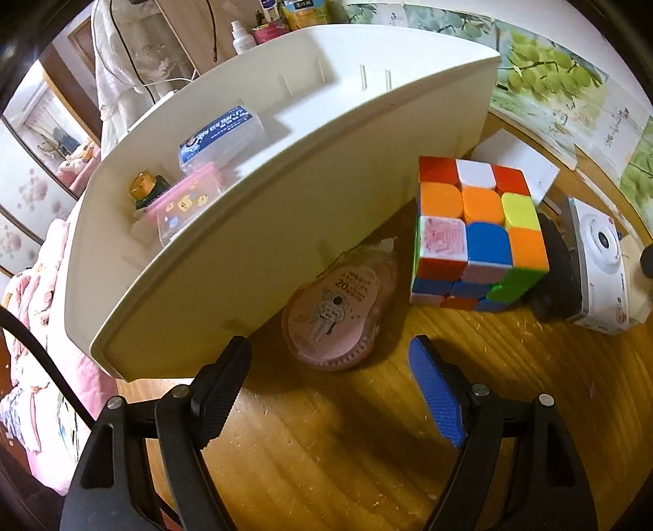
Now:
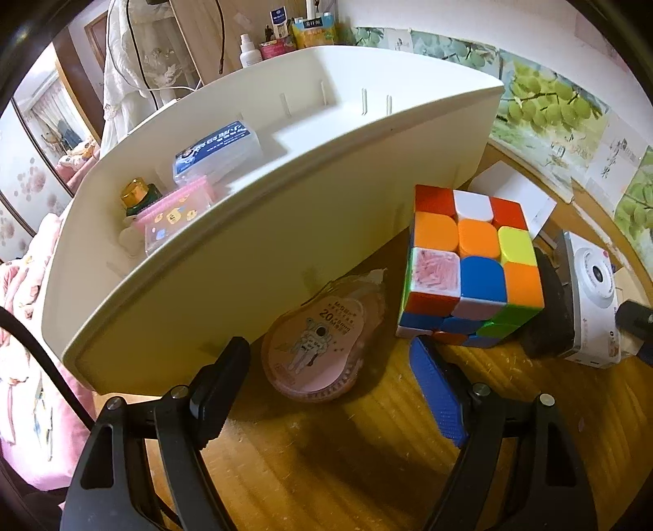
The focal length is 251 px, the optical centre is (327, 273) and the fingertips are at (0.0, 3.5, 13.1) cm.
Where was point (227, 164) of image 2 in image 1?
[232, 149]
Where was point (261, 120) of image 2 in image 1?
[262, 103]
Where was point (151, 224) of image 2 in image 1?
[162, 214]
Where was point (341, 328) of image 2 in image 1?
[356, 296]
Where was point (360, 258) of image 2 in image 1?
[371, 228]
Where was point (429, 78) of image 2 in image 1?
[426, 51]
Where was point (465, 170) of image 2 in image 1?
[467, 139]
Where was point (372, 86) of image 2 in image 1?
[370, 62]
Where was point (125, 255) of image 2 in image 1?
[140, 246]
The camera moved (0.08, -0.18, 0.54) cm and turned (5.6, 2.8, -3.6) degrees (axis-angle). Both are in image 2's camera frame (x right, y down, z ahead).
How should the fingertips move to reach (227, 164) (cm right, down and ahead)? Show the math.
Same point in image 1: (232, 149)
Lens distortion: too large to triangulate
Estimated depth: about 21.2 cm
Right of the camera: about -9.6 cm
Down from the camera: about -10.4 cm
Offset = (right, down, depth) - fingertips = (-9.6, -10.4, 21.2) - (0.0, 3.5, 13.1) = (-9.6, -13.9, 8.1) cm
If I closed now, would that point be between the fingertips? no
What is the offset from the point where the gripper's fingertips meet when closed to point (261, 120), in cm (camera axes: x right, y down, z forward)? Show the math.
Same point in image 1: (262, 103)
Lens distortion: too large to triangulate
Estimated depth: about 25.7 cm
Right of the camera: about -7.9 cm
Down from the camera: about -18.5 cm
Offset = (right, down, depth) - fingertips = (-7.9, -18.5, 25.7) - (0.0, 3.5, 13.1) = (-7.9, -22.0, 12.6) cm
If I closed now, would that point be between the fingertips? no
